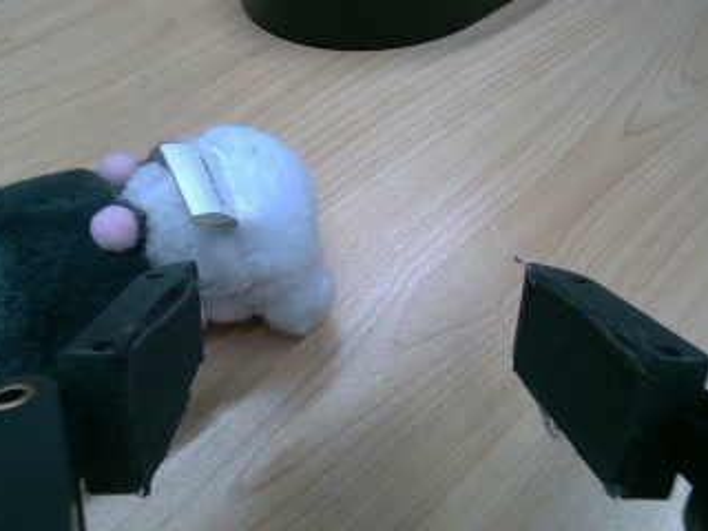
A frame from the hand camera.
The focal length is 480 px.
Q1. If I'm looking through this camera, how far away is the spot at pixel 255,262?
A1. The spot at pixel 255,262 appears at a camera distance of 4 inches.

Q2. Please report the distance between the lens and the plush toy at pixel 120,253.
A2. The depth of the plush toy at pixel 120,253 is 4 inches.

Q3. Find the depth of the spot at pixel 698,204.
A3. The spot at pixel 698,204 lies at roughly 7 inches from the camera.

